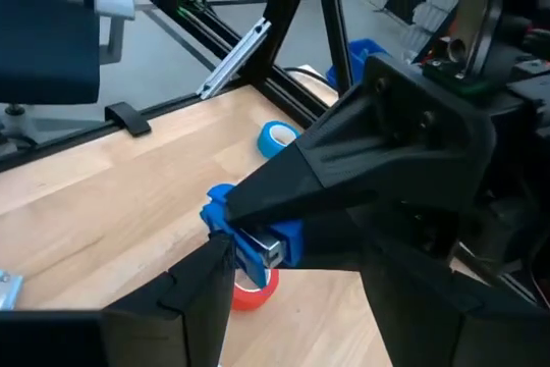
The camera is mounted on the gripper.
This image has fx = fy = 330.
the small blue stapler @ column 248, row 240 from fingertips, gripper axes: 1.6 cm to the left / 0.2 cm up / 0.2 cm back
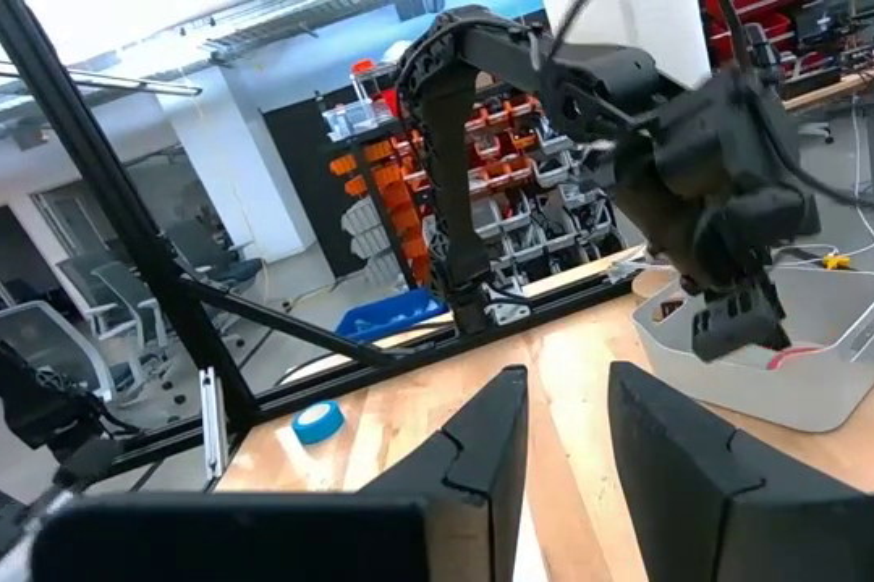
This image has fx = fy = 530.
the bin @ column 806, row 388 from fingertips, gripper axes: 21.3 cm to the right / 15.2 cm down / 25.3 cm forward
